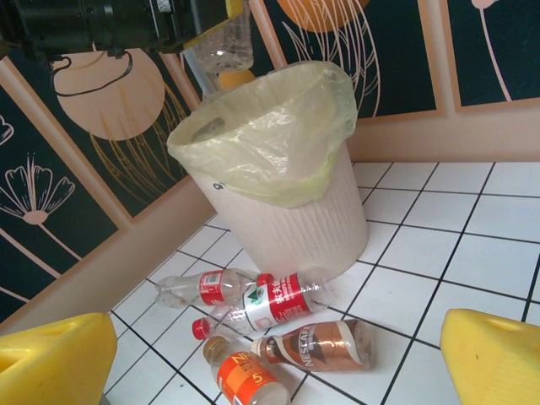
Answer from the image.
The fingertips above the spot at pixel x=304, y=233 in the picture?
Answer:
No.
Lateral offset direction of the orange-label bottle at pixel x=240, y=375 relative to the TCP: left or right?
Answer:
That's left.
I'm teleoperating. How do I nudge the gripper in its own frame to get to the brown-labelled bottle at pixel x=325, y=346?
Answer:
Move the gripper 6.2 cm right, 25.0 cm down and 20.9 cm forward.
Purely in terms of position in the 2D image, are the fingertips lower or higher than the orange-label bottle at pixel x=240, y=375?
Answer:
In the 2D image, the fingertips appear higher than the orange-label bottle at pixel x=240, y=375.
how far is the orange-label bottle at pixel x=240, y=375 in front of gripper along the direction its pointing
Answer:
20.0 cm or so.
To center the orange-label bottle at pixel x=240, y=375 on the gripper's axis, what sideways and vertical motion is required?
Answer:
The sideways and vertical offset from the gripper's axis to the orange-label bottle at pixel x=240, y=375 is 3.8 cm left and 28.9 cm down.
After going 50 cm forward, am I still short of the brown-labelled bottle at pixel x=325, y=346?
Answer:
No.
